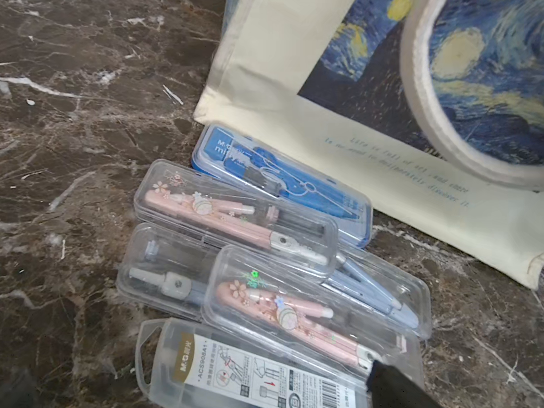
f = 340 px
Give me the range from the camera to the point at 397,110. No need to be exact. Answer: 0.26 m
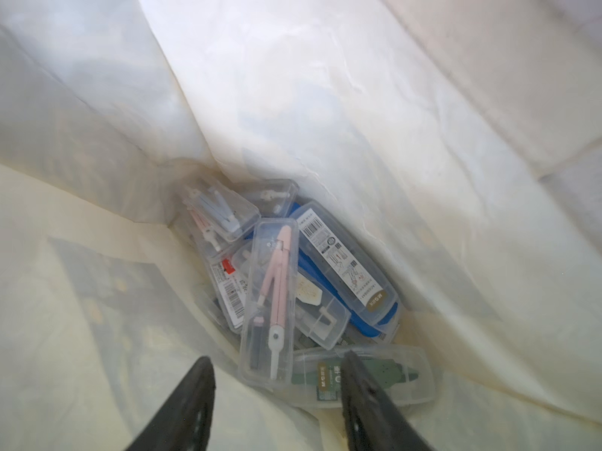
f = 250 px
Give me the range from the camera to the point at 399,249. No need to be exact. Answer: 0.20 m
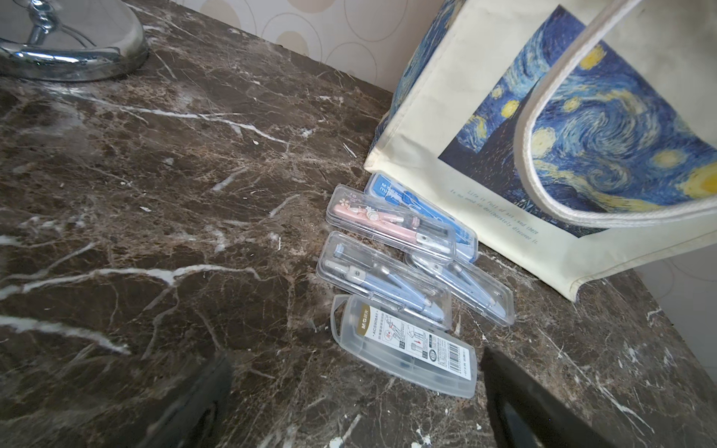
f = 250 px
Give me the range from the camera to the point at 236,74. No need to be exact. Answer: 0.32 m
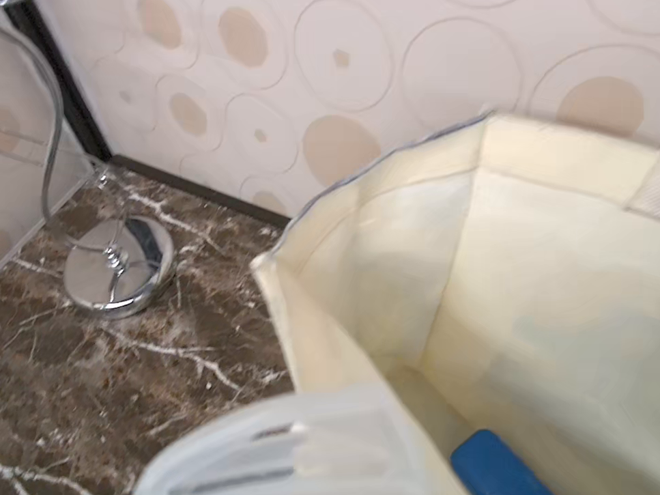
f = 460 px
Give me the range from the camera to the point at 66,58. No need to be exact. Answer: 0.64 m
